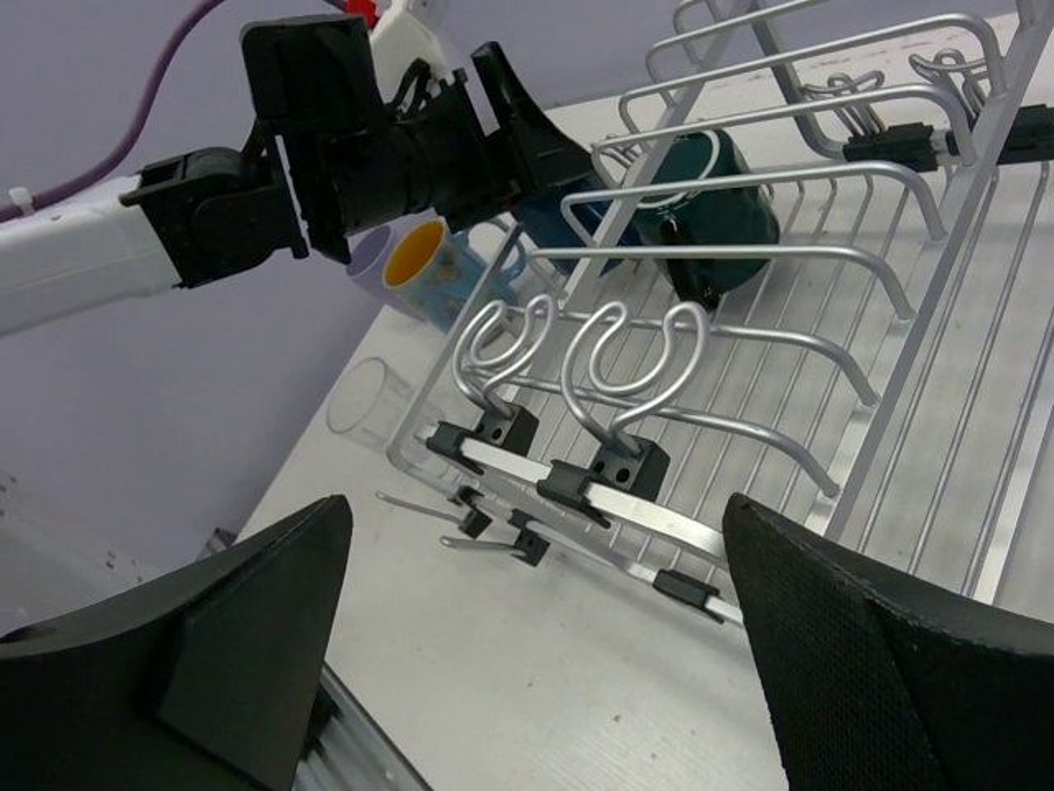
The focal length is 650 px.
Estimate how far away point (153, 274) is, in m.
0.347
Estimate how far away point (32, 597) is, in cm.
43.3
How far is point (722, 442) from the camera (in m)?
0.452
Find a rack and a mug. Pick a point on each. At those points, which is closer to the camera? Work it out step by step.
Rack: at (814, 424), depth ≈ 41.1 cm
Mug: at (433, 271), depth ≈ 60.4 cm
Comparison: 41.1 < 60.4
Closer: rack
